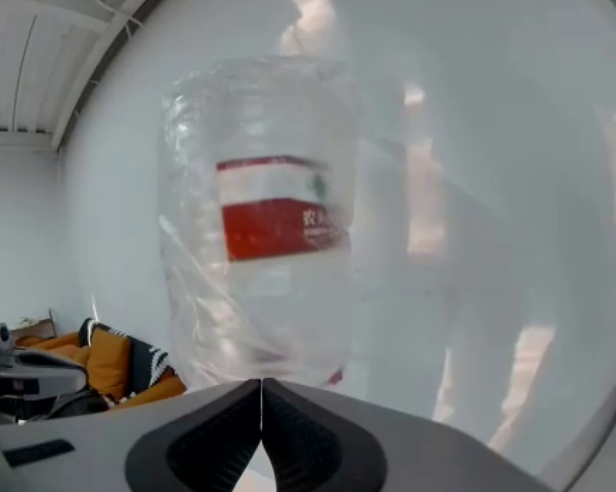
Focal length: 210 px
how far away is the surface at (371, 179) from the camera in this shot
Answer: I'd estimate 452mm.
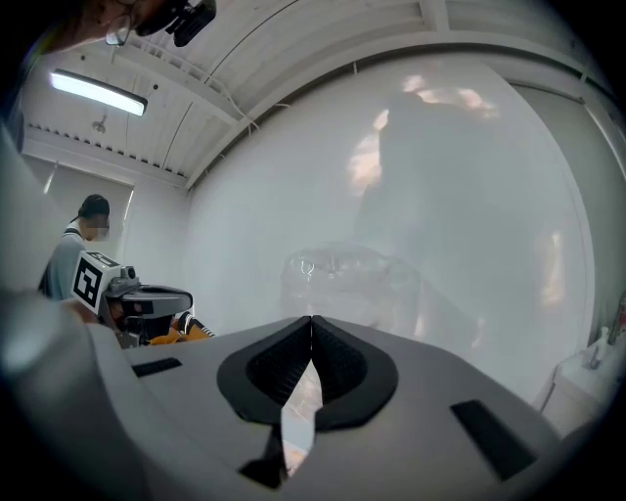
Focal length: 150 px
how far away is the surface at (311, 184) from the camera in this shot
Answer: I'd estimate 739mm.
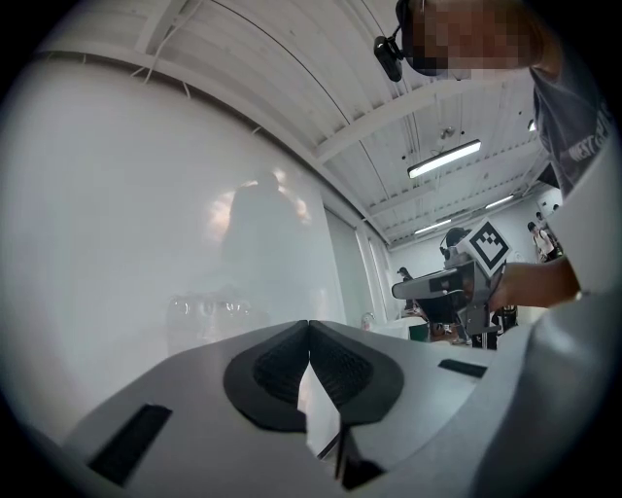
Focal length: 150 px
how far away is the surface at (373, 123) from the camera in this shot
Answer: I'd estimate 1139mm.
